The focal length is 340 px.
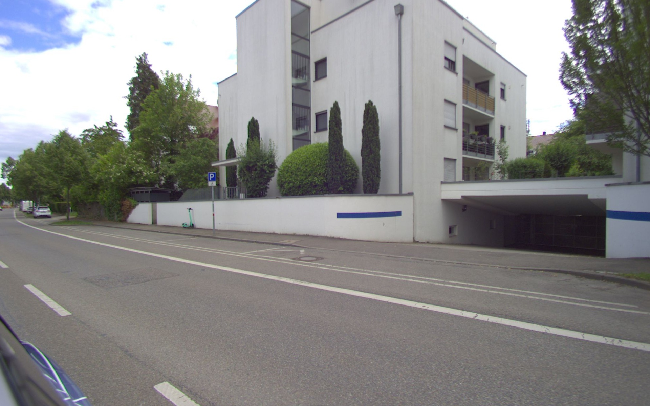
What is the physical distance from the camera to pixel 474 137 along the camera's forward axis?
19866 mm

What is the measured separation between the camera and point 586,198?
13310 mm

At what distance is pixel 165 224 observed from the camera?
22.8m

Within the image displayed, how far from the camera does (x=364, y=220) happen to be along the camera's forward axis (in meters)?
13.0

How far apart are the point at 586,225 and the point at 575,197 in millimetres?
11691

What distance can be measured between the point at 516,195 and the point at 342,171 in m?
7.38

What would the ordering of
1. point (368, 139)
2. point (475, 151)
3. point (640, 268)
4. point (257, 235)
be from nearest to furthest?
point (640, 268) → point (368, 139) → point (257, 235) → point (475, 151)

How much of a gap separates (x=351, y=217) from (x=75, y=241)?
43.6 ft

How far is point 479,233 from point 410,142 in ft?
27.6

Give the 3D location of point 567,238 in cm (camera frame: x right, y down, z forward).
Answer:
(1666, 240, 2277)

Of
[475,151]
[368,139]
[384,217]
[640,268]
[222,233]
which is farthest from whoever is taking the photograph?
[475,151]

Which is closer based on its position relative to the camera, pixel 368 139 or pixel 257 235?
pixel 368 139

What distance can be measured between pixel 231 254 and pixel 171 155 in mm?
23022

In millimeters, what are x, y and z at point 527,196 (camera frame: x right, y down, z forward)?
(8662, -220, 14068)

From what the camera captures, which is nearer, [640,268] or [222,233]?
[640,268]

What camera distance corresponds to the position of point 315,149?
1580 centimetres

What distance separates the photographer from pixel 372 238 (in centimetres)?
1313

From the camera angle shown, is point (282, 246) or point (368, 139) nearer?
point (282, 246)

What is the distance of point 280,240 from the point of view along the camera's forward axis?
13372 millimetres

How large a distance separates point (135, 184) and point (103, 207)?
6.62 m

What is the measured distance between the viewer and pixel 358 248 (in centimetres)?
1095

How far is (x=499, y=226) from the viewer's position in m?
21.8

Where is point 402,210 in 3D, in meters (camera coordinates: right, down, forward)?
(3.46, 0.34, 14.23)
